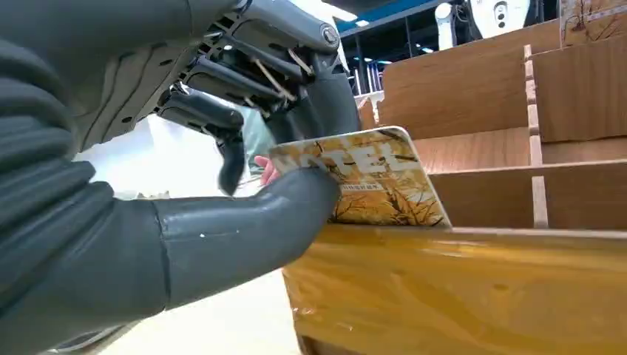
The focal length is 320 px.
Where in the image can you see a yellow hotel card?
[377,178]

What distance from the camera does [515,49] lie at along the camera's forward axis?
0.229m
